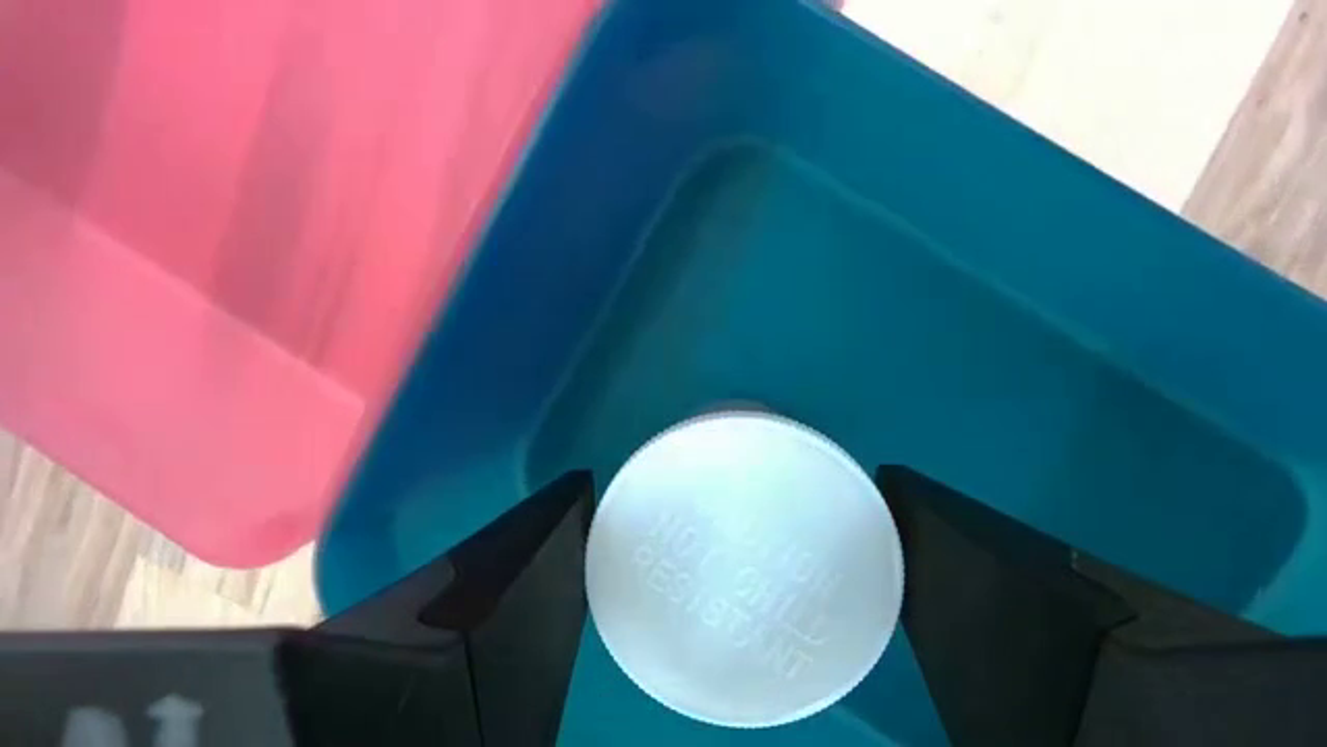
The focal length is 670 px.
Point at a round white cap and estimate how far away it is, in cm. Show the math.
Position in the image: (747, 571)
Edges: (631, 458), (857, 684)
Size in the image = √((857 − 631)² + (684 − 458)²) = 320 px
Real size ≈ 4.2 cm
Distance from the camera = focal length × real size / size in the image = 670 × 4.2 / 320 = 8.8 cm
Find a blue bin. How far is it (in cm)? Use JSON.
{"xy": [996, 272], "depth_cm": 15.1}
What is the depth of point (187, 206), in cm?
17.2
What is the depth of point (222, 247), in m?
0.173
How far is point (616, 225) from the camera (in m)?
0.155
